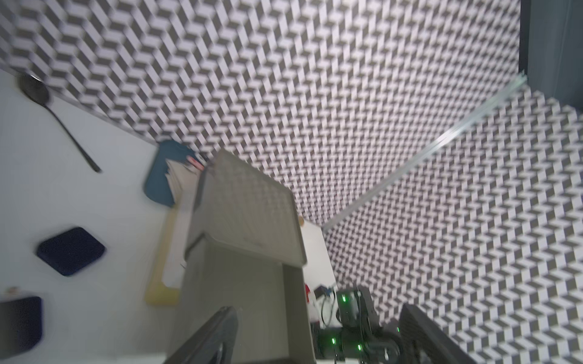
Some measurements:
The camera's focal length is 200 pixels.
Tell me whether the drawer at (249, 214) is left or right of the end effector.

Left.

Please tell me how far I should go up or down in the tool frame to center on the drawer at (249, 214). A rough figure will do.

Down by 4 inches.

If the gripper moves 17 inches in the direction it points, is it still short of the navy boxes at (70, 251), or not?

Nope.

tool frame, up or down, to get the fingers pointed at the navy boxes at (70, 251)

Down.

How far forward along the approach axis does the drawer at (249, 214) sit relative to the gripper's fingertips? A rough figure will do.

10 inches.

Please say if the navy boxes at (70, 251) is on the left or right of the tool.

Left.

